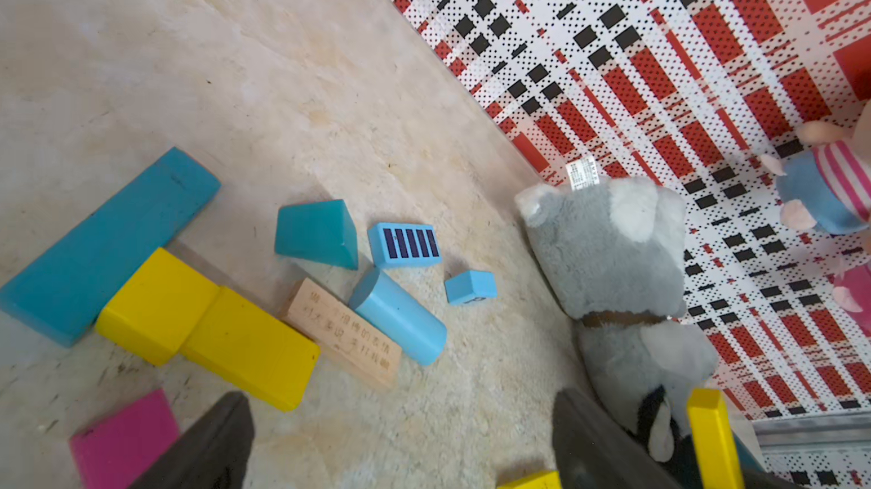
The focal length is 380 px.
To pass between the yellow block seen at [148, 319] and the bare-wood block seen at [362, 349] without going around either, which side of the bare-wood block seen at [362, 349] should the fingers skim past, right or left?
left

If this photo were cropped to just its left half, would most of the yellow bar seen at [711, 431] survive the crop?
no

Would a person facing the camera need to reach to their left to get the yellow bar?
yes

Interpolating halfway from the yellow block seen at [148, 319] toward the bare-wood block seen at [362, 349], is the new point to the left or right of where you started?
right

In image coordinates where y increases downward, which object has the smaller y value: the bare-wood block seen at [362, 349] or the yellow bar?
the bare-wood block

If the yellow block seen at [148, 319] and the bare-wood block seen at [362, 349] were lined up directly in front of the lens without changing how far each is from it, which would be at least partly hidden, the yellow block seen at [148, 319] or the bare-wood block seen at [362, 349]?
the bare-wood block

